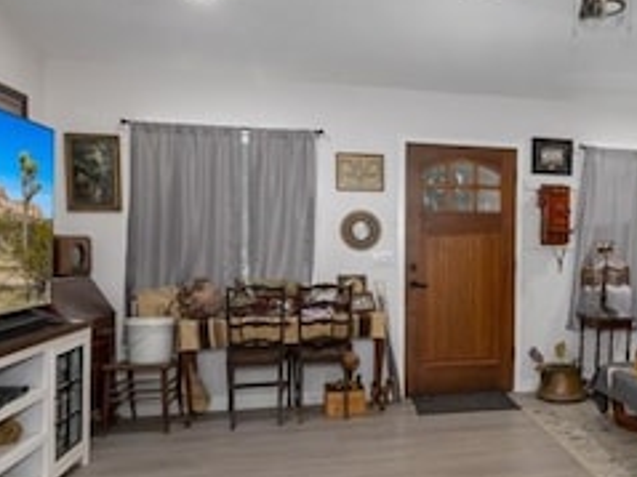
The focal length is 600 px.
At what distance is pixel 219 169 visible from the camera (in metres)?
4.84

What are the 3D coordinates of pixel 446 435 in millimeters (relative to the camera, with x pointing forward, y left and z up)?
(3842, -871, -1293)

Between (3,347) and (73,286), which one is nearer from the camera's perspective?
(3,347)

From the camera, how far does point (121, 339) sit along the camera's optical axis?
486 cm

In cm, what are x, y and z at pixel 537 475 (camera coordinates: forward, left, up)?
(304, -119, -129)

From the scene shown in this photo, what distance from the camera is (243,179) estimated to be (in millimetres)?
4850

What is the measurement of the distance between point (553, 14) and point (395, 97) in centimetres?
152

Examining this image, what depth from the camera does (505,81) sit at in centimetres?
459

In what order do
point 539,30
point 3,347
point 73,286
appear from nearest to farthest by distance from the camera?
point 3,347
point 539,30
point 73,286

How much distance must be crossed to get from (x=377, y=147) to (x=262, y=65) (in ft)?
3.29

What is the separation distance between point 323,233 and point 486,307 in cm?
146

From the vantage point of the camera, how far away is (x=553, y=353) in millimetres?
4836

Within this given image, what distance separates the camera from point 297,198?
15.9 feet

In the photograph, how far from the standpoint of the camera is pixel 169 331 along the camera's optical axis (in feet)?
14.8

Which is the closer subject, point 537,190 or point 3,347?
point 3,347

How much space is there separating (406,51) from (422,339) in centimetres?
224

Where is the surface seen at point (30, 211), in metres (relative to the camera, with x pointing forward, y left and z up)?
(3.51, 1.27, 0.12)

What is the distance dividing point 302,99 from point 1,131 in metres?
2.18

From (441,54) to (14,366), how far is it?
10.1ft

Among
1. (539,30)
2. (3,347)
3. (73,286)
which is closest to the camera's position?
(3,347)

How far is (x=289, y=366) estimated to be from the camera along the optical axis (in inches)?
187

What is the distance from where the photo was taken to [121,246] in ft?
16.2
